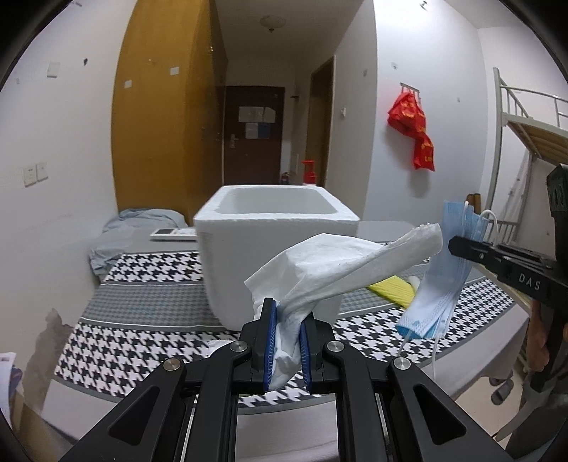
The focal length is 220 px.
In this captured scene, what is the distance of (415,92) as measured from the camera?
3.722 ft

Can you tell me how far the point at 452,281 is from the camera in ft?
0.564

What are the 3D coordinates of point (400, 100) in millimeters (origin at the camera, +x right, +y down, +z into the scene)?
(799, -1022, 1113)

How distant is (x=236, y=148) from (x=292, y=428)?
393.4cm

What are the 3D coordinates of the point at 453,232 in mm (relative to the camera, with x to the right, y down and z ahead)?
(159, -14, 162)

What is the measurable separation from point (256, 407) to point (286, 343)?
0.149 meters

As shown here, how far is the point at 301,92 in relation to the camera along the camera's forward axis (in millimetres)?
2724

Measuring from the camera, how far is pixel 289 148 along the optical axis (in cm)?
365.2

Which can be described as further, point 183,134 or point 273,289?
point 183,134

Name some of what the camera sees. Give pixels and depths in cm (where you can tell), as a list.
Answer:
- masks [436, 280]: 17.8 cm
- crumpled white tissue [329, 267]: 10.1 cm
- box [277, 248]

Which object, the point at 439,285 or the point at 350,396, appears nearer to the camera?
the point at 350,396

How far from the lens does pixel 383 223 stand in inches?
27.62

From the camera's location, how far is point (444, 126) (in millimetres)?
1288

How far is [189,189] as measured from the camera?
1.449 m

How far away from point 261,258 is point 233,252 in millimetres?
30

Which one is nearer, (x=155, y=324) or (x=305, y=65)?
(x=155, y=324)

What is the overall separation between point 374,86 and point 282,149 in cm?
267.7

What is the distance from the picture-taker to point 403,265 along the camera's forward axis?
0.289 feet
